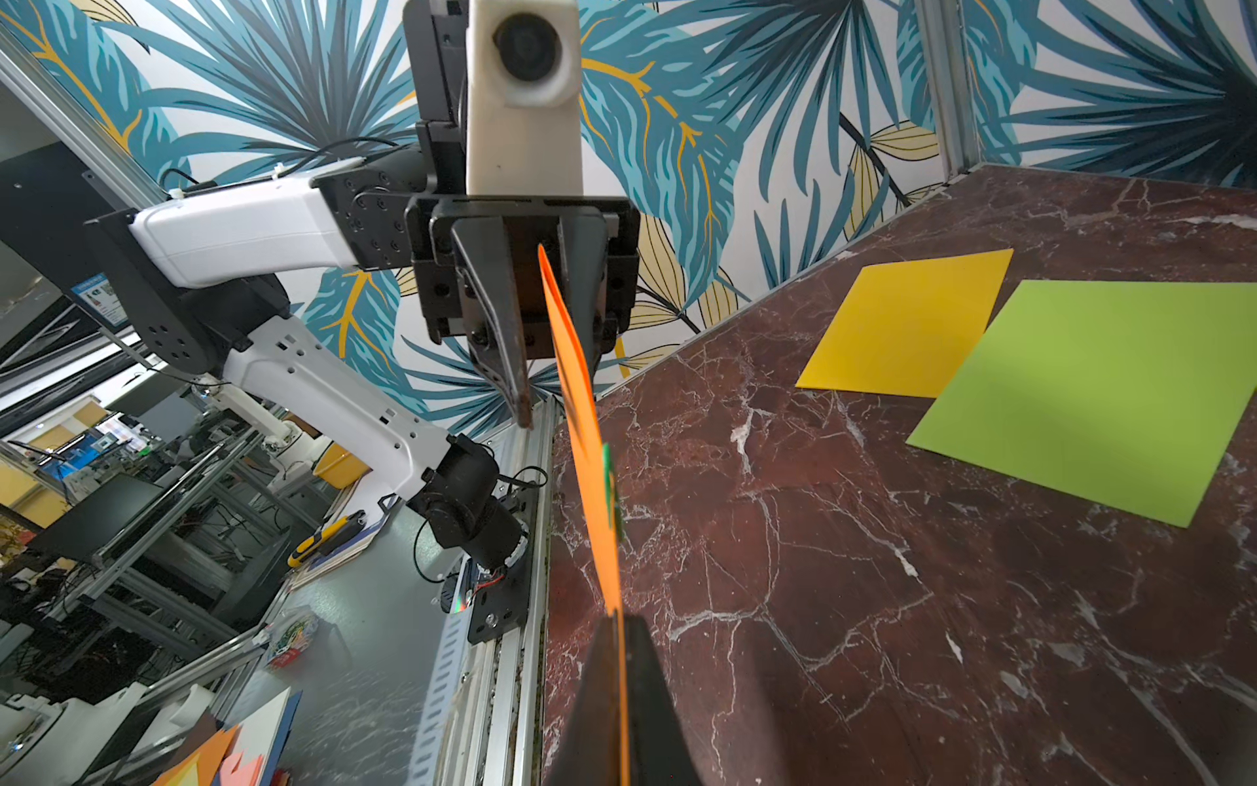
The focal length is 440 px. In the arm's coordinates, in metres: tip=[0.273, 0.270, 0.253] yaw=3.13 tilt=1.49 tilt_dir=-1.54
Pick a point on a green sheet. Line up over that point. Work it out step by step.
Green sheet: at (1101, 394)
Where the gripper would land: below the image
Error right in the image ≈ 0.273 m
Error up in the image ≈ 0.213 m
Image right, in the arm's axes = (cos(yaw), sin(yaw)) = (cos(3.13), sin(3.13)) = (-1.000, 0.012)
Image up, in the arm's axes = (-sin(yaw), cos(yaw)) = (-0.012, -1.000)
Move = error right × image right + error up × image up = 0.273 × (-1.000, 0.012) + 0.213 × (-0.012, -1.000) = (-0.276, -0.210) m
New position = tip + move = (0.273, 0.270) + (-0.276, -0.210) = (-0.003, 0.060) m
Length of the move = √((-0.276)² + (-0.210)²) = 0.347 m
Lined up before moving (within 0.02 m)? 0.347 ≥ 0.02, so no
